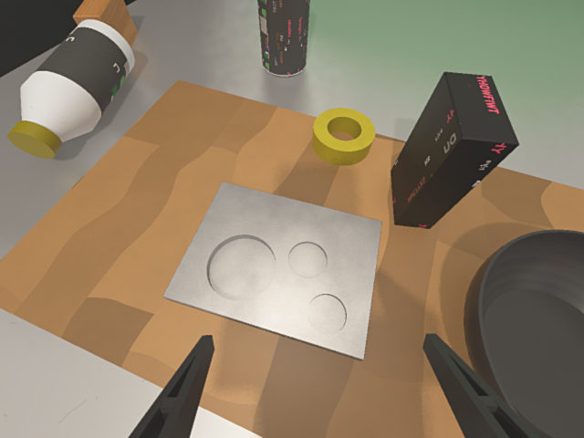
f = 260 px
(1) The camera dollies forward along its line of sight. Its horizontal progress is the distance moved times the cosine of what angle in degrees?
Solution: 61
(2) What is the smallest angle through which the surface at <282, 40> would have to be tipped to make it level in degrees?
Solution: 90
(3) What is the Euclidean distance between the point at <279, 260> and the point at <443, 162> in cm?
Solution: 12
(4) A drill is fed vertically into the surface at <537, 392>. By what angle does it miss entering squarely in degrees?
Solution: 0
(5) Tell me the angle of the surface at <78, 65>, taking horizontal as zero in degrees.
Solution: 36
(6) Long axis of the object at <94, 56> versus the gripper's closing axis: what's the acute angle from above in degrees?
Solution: 85
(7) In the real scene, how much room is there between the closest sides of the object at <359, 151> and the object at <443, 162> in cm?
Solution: 3
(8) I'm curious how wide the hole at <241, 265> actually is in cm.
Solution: 5
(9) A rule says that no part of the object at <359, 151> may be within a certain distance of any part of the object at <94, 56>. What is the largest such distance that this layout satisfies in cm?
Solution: 20
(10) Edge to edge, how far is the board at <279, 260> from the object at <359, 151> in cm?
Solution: 6
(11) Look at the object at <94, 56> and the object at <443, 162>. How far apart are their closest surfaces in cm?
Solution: 28
